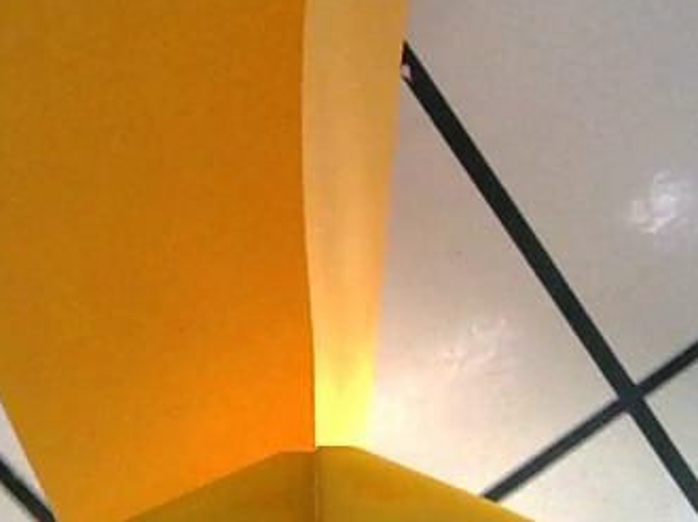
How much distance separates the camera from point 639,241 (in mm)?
157

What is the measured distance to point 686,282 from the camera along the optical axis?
0.529 feet

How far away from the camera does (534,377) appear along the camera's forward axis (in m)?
0.162

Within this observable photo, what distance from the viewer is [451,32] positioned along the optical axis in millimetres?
139

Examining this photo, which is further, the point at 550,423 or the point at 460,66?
the point at 550,423

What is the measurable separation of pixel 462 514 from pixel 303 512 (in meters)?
0.014

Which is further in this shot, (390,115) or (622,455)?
(622,455)

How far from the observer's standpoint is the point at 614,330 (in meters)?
0.162

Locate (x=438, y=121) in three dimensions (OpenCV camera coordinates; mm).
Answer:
(15, -24, 143)

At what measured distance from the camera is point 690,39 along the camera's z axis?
5.79 inches

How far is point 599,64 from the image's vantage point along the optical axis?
14.5 cm

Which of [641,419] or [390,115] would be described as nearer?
[390,115]

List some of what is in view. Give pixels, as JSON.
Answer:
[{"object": "paper", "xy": [132, 81]}]

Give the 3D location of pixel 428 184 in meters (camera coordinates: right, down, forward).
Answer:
(0.014, -0.013, 0.146)

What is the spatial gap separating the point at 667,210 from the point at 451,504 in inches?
3.80

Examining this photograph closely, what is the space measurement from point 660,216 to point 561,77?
3.3 cm

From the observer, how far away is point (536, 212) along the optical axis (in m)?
0.152

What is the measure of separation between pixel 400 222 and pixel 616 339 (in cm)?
4.9
